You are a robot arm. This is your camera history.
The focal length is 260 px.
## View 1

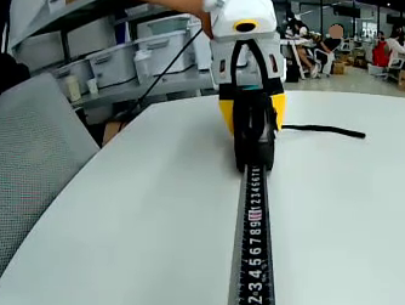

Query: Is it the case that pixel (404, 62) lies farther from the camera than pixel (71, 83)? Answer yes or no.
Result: Yes.
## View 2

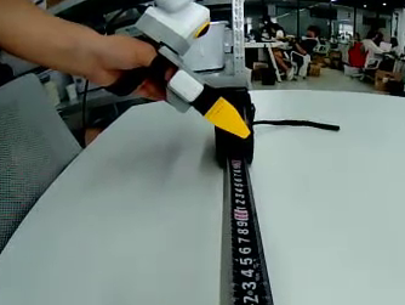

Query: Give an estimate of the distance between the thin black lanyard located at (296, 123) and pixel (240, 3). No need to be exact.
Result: ~3 feet.
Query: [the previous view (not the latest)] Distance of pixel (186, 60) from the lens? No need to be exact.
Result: ~5 feet.
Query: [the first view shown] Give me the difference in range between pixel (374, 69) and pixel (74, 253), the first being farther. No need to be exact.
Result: ~12 feet.
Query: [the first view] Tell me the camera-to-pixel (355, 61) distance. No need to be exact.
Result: ~15 feet.
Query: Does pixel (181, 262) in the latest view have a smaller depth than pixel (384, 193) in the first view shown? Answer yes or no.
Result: Yes.
